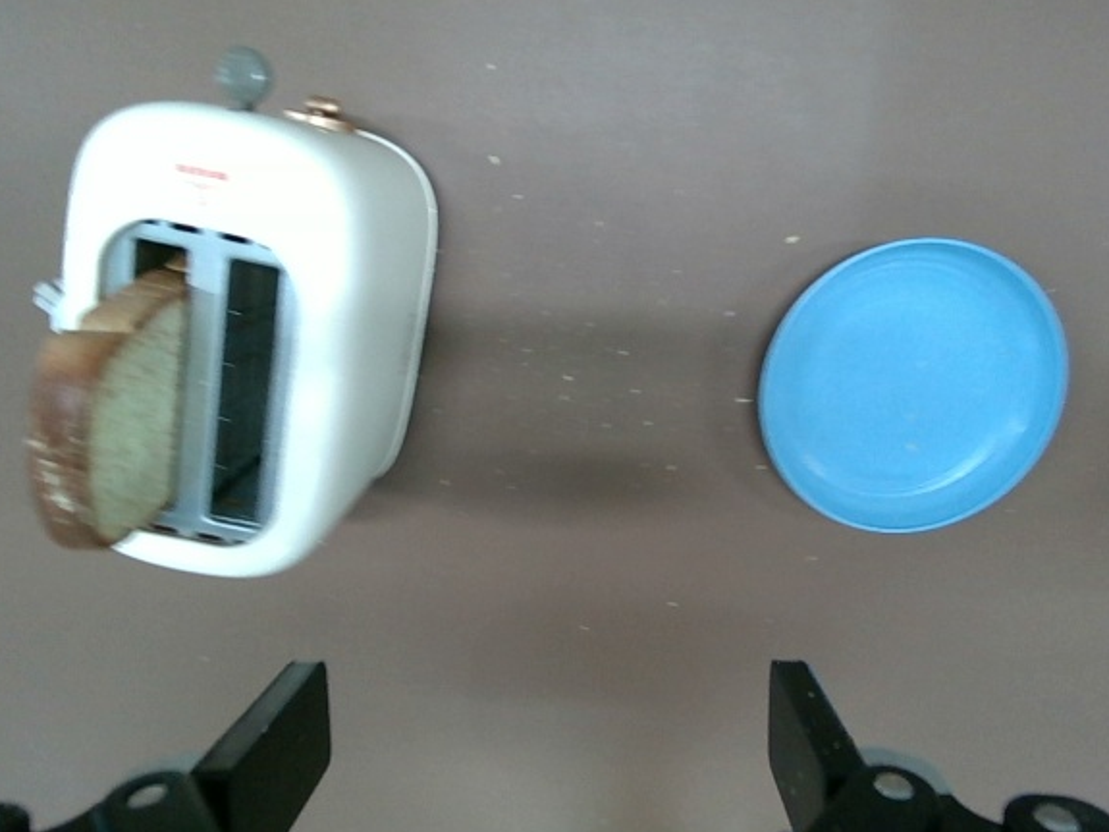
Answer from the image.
**Which would be more likely to stick out past the edges of a small coaster if placed on it, the blue plate at [915, 377] or the speckled top bread slice at [105, 400]?**
The blue plate

**After setting the jaws for the speckled top bread slice at [105, 400] and then reaching for the blue plate at [915, 377], is the jaw gap too narrow or too wide?**
Too narrow

**If a spotlight sweeping sideways lit the speckled top bread slice at [105, 400] first and then the white toaster at [297, 221], which way was it moving, right or left?**
Right

**Would the speckled top bread slice at [105, 400] have a bigger row number than the white toaster at [297, 221] in an image array where row 0 is the top?**
Yes

**Which of the image's two halves, right or left, should you print if you want the speckled top bread slice at [105, 400] in the print?**
Left

**To centre the white toaster at [297, 221], which direction would be productive to pan, left or right?**
Left

